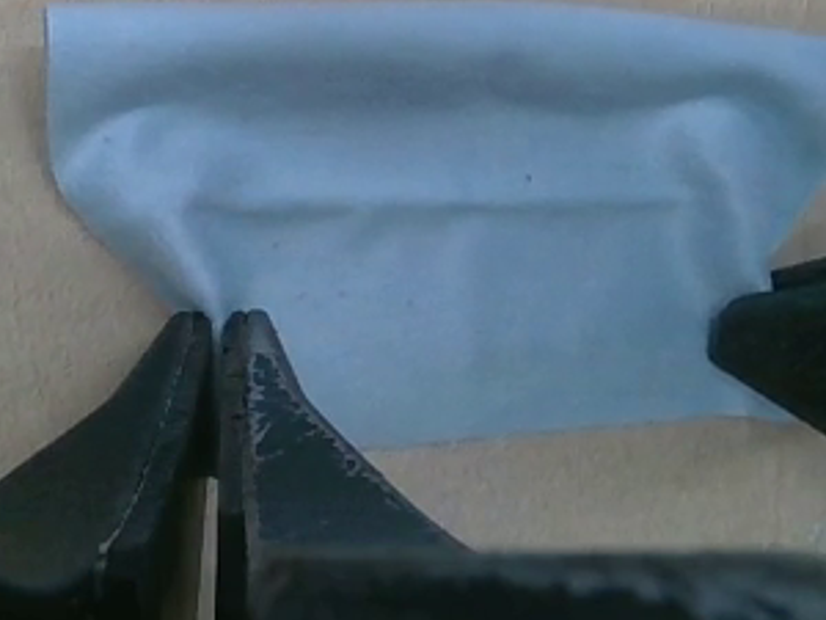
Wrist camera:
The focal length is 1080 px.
What's the minimum gripper opening that fits around the light blue cloth?
Answer: ~0.067 m
Along the viewing direction, how far away is the light blue cloth?
Answer: ~0.167 m
